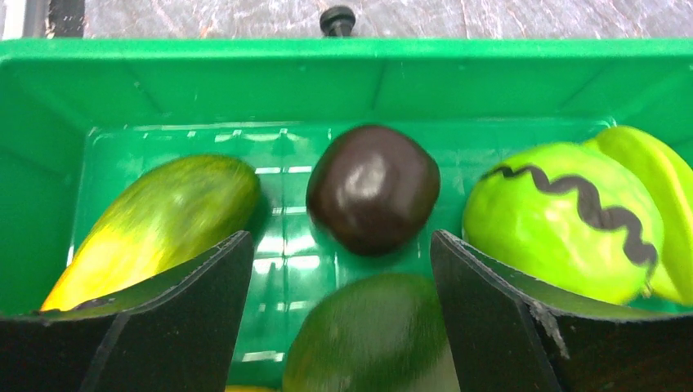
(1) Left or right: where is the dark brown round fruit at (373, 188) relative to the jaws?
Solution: Right
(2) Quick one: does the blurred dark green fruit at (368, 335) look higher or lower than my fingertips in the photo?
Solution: Lower
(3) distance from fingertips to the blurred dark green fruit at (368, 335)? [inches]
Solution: About 1.6 inches
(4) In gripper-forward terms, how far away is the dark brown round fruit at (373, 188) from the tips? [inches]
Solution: About 0.8 inches
